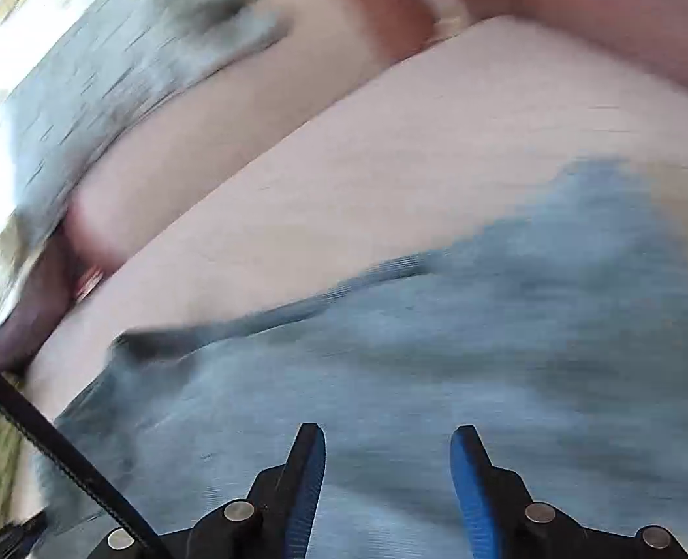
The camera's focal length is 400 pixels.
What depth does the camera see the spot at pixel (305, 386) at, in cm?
22.7 cm.
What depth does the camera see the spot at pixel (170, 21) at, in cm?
47.9 cm.
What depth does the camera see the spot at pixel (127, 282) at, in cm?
62.5 cm.
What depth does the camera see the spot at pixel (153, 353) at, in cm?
35.0 cm.
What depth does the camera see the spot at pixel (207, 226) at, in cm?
52.3 cm.
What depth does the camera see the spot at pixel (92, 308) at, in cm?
68.6 cm.
